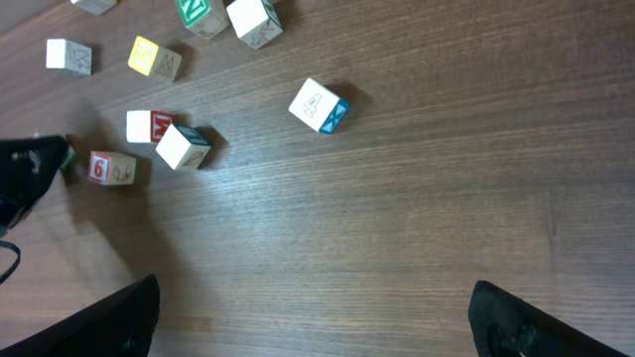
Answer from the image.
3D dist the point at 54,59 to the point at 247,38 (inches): 9
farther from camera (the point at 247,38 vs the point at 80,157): point at 80,157
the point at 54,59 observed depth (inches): 13
